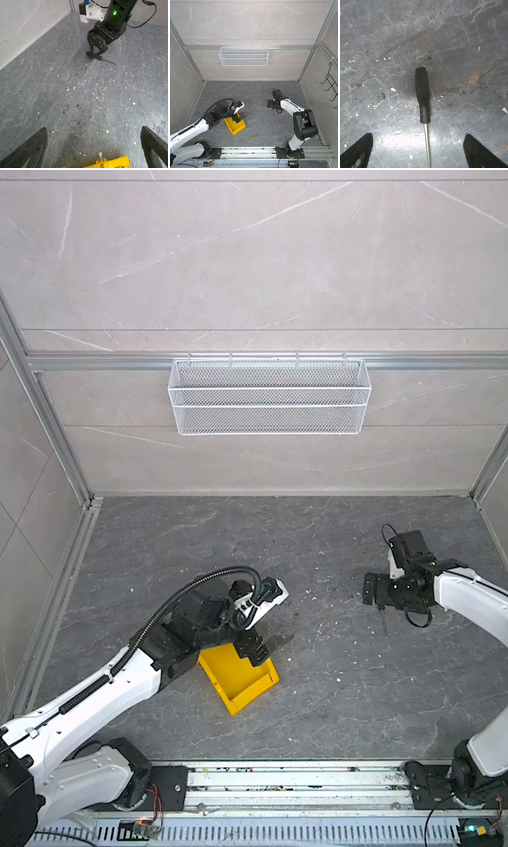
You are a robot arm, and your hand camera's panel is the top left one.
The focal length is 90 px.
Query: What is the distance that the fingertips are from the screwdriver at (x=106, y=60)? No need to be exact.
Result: From the fingertips, the distance to the screwdriver at (x=106, y=60) comes to 34 cm.
